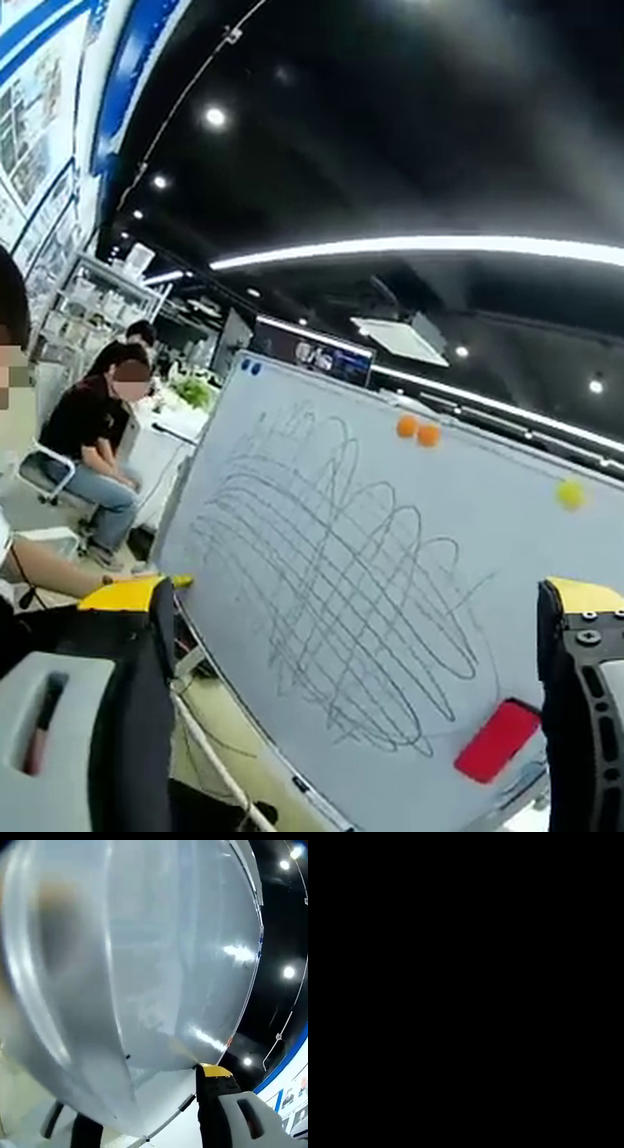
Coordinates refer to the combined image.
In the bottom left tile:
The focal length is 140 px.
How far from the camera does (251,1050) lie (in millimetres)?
1598

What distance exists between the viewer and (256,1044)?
1.55 m

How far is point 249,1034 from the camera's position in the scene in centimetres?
165.6

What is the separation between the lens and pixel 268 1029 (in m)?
1.43

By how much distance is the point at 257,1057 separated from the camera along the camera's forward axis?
149.5 cm

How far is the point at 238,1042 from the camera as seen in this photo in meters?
1.77

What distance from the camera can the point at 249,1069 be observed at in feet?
5.09

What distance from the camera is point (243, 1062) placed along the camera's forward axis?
65.66 inches
